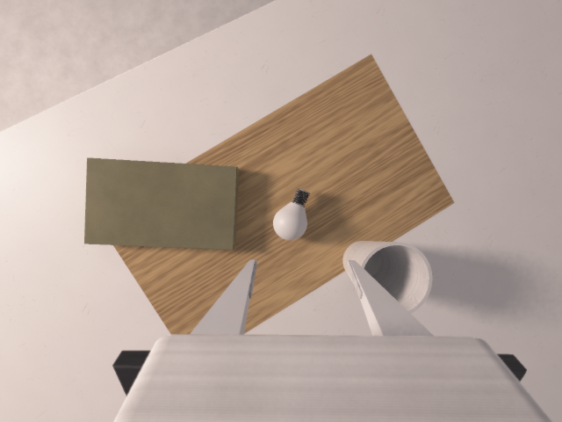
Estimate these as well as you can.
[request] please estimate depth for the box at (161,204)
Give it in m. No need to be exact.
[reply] 0.26 metres
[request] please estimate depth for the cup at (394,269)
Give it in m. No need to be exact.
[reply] 0.27 metres
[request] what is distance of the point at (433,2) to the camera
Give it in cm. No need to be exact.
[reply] 30 centimetres
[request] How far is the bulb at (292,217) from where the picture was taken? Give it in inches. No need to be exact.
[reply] 10 inches
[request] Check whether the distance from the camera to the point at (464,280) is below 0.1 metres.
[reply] no
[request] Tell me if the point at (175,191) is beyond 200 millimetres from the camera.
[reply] yes
